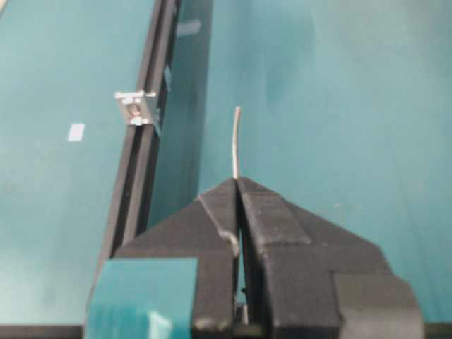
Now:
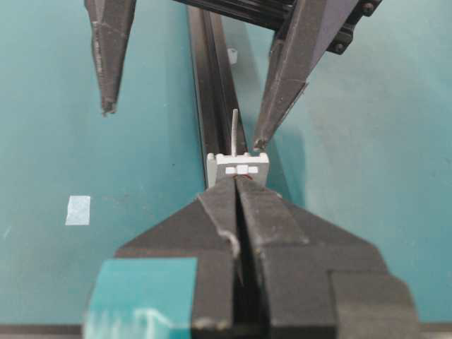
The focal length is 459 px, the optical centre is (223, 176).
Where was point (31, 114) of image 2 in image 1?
[59, 76]
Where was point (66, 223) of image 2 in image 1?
[69, 139]
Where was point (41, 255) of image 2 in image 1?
[53, 156]
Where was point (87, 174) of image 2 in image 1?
[85, 111]
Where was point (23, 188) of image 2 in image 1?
[49, 121]
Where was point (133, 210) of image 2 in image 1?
[106, 132]
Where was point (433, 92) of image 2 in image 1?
[343, 41]
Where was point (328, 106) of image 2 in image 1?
[254, 59]
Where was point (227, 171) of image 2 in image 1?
[123, 102]
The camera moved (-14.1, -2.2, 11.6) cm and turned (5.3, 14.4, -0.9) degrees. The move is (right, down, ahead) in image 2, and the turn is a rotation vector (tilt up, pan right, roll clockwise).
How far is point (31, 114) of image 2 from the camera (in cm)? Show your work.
Match in image 1: (59, 76)
Lens distortion: small
With the camera's turn undone = (59, 76) rotated by (-5.3, -14.4, 0.9) degrees = (-81, 106)
Disparity in x = -81 − 31 = -112 px
Pixels from centre = -81 − 223 = -304 px
Depth = (focal length × move right − pixels from centre × move ahead) ÷ disparity = (459 × (-14.1) − (-304) × 11.6) ÷ (-112) = (-6471.9 − (-3526.4)) ÷ (-112) = -2945.5 ÷ (-112) = 26.3 cm
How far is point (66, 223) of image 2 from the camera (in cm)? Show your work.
Match in image 1: (69, 139)
Lens distortion: small
With the camera's turn undone = (69, 139) rotated by (-5.3, -14.4, 0.9) degrees = (-73, 176)
Disparity in x = -73 − 66 = -139 px
Pixels from centre = -73 − 223 = -296 px
Depth = (focal length × move right − pixels from centre × move ahead) ÷ disparity = (459 × (-14.1) − (-296) × 11.6) ÷ (-139) = (-6471.9 − (-3433.6)) ÷ (-139) = -3038.3 ÷ (-139) = 21.9 cm
